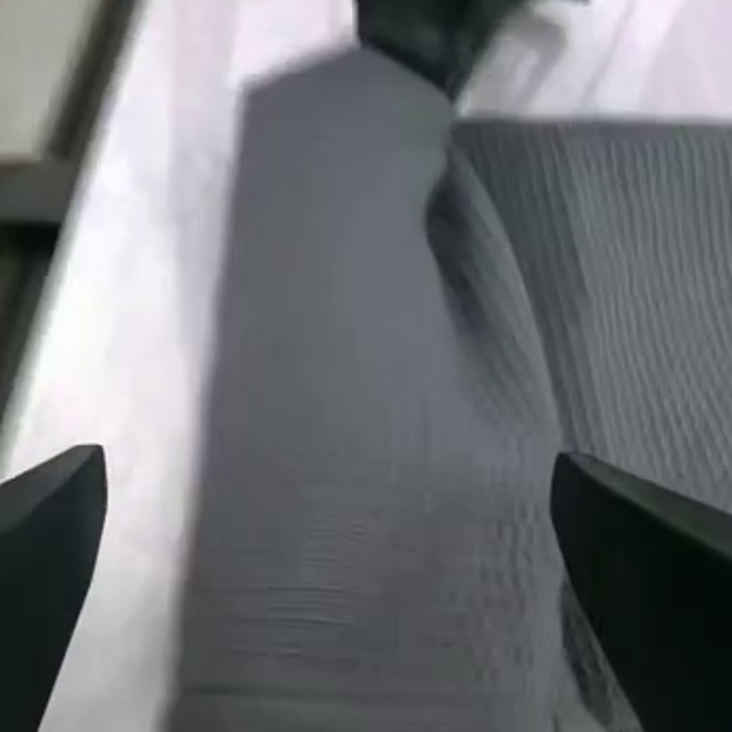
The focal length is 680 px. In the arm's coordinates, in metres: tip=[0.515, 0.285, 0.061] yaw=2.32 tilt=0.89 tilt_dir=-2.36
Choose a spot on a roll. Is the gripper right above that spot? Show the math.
Roll: at (332, 498)
Where the gripper would land: (324, 556)
Offset right in the picture: about 0.002 m
Offset up in the picture: about 0.014 m
Picture right, in the arm's axes = (cos(yaw), sin(yaw)) = (cos(2.32), sin(2.32)) = (-0.681, 0.732)
Picture up, in the arm's axes = (-sin(yaw), cos(yaw)) = (-0.732, -0.681)
Move = offset right * picture right + offset up * picture up = 0.002 * (-0.681, 0.732) + 0.014 * (-0.732, -0.681) = (-0.012, -0.008) m
New position = tip + move = (0.515, 0.285) + (-0.012, -0.008) = (0.503, 0.277) m
Distance to move = sqrt((-0.012)^2 + (-0.008)^2) = 0.014 m
Lined up (within 0.02 m)? 0.014 < 0.02, so yes
